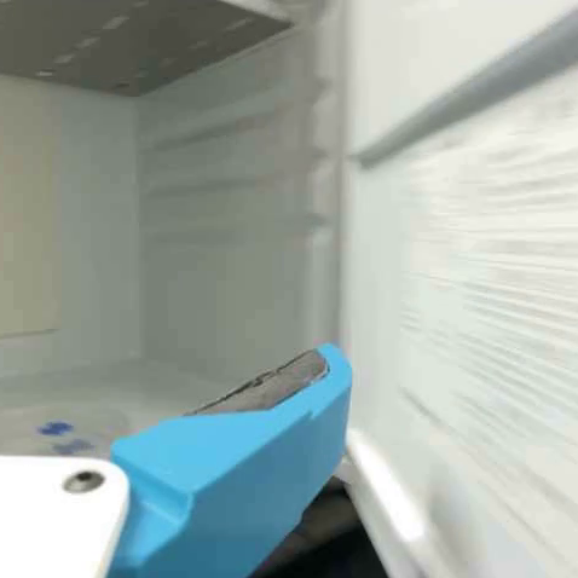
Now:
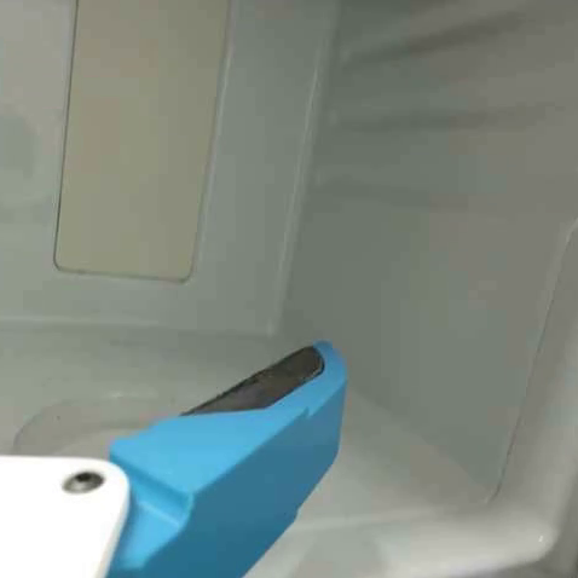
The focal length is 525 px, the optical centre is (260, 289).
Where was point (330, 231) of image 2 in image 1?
[164, 270]
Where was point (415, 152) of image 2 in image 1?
[208, 208]
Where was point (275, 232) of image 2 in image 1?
[122, 279]
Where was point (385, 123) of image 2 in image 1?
[185, 190]
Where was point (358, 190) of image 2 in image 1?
[177, 238]
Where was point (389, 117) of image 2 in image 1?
[187, 186]
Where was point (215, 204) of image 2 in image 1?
[69, 266]
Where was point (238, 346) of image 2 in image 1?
[109, 373]
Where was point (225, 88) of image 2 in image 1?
[60, 177]
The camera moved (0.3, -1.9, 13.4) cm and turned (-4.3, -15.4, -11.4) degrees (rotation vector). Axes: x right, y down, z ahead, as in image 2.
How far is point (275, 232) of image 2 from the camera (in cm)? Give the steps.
Match in image 1: (122, 279)
Lens distortion: small
With the camera's turn undone = (122, 279) rotated by (4.3, 15.4, 11.4) degrees = (273, 228)
Shift in y = 228 - 232 = -4 px, too small to triangulate
Depth by eye ≈ 43.7 cm
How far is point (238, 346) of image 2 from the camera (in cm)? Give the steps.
Match in image 1: (109, 373)
Lens distortion: small
With the camera's turn undone = (109, 373) rotated by (4.3, 15.4, 11.4) degrees = (245, 314)
Shift in y = 314 - 346 = -32 px
Pixels from centre = 314 - 289 = 25 px
Depth = (focal length × move down - pixels from centre × move ahead) / shift = (525 × (-1.9) - 25 × 13.4) / (-32) = (-997.5 - 335) / (-32) = -1332.5 / (-32) = 41.6 cm
